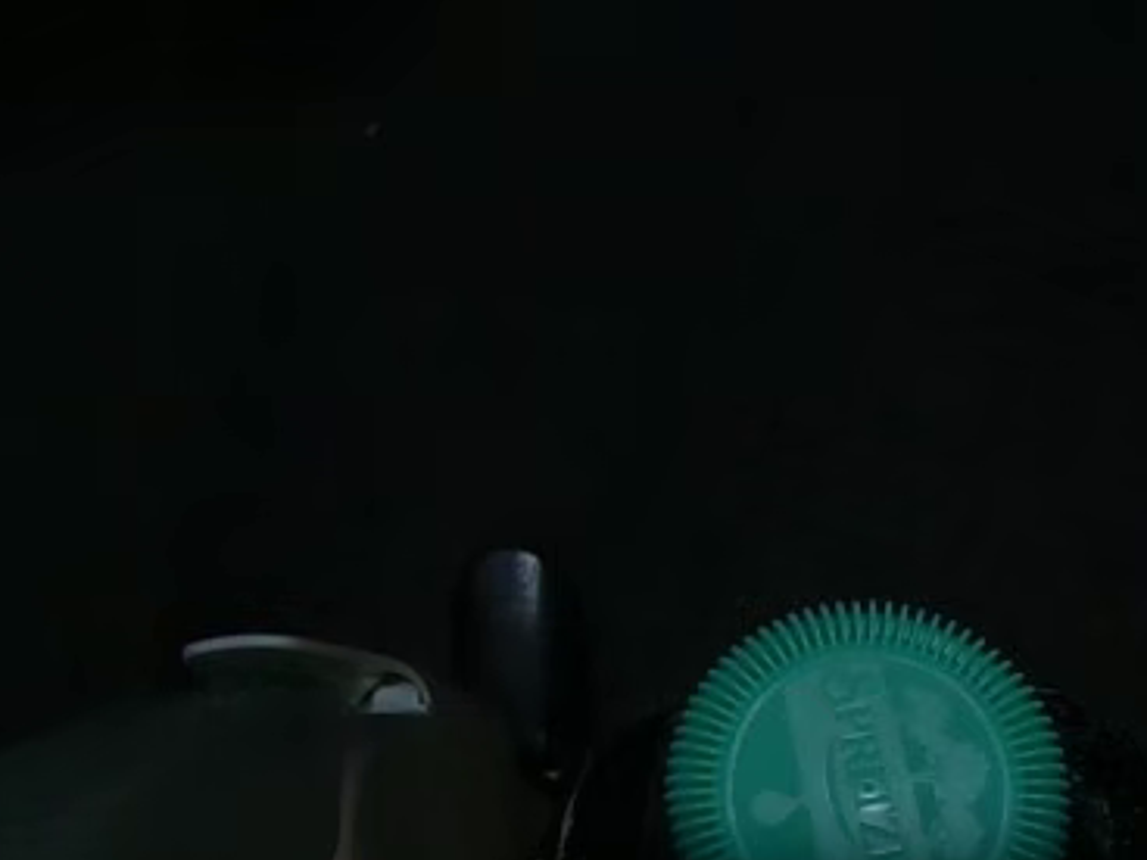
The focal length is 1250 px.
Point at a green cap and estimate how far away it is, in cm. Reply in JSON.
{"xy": [864, 764], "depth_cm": 8.1}
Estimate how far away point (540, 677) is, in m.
0.59
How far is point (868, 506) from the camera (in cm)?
61.8
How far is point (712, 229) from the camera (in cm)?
61.6
